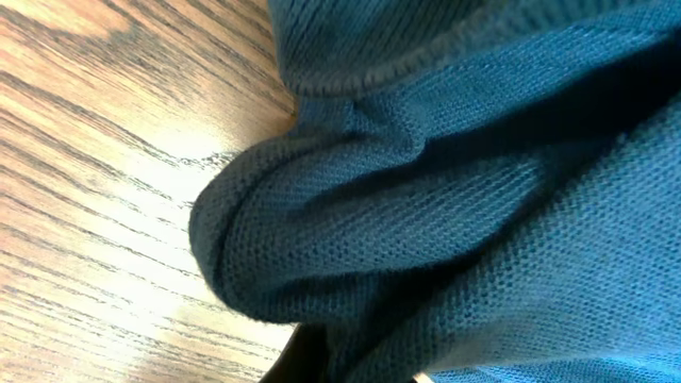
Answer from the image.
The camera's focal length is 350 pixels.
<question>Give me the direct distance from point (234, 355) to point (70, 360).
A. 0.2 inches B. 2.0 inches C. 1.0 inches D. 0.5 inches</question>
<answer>B. 2.0 inches</answer>
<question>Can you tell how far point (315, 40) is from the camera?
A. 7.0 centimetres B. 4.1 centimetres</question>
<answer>A. 7.0 centimetres</answer>
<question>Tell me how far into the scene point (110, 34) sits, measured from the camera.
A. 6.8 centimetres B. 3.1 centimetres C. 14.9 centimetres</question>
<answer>A. 6.8 centimetres</answer>
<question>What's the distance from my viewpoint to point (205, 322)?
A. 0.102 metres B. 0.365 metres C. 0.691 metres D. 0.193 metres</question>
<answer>A. 0.102 metres</answer>
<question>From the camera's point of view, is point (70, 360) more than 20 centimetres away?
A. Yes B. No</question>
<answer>B. No</answer>
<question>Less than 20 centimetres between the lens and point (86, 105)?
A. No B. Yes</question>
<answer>B. Yes</answer>
